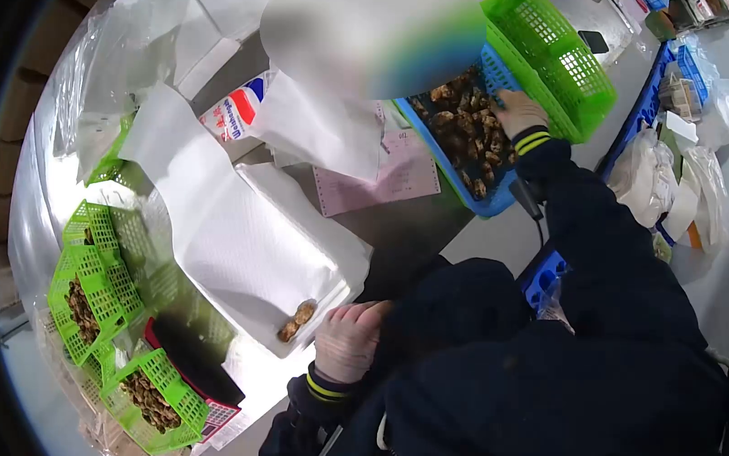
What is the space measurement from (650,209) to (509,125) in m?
1.524

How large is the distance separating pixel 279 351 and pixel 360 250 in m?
0.247

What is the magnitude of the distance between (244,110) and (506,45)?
20.03 inches

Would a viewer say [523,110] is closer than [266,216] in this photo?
Yes

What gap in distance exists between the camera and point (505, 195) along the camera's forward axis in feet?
1.538

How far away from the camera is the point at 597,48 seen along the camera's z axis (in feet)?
1.600

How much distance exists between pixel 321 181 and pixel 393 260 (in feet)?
0.728

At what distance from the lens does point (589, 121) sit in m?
0.421

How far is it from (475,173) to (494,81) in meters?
0.197

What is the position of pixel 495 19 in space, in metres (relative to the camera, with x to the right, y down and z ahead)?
(0.261, -0.460, 0.429)

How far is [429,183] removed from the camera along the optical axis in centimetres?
54.6

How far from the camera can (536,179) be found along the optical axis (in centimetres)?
36.1

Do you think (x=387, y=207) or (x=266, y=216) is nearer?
(x=266, y=216)

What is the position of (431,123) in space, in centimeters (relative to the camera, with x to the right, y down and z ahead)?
(11.8, -19.4, 48.0)

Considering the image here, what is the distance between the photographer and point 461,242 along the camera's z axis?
1.049 metres

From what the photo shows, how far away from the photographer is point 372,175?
530mm

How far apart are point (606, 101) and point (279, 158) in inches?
27.94

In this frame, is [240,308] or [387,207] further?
[387,207]

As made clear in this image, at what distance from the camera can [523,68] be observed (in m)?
0.393

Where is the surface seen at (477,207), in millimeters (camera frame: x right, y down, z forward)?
(190, -35, 445)

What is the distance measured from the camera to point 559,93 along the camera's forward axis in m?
0.471
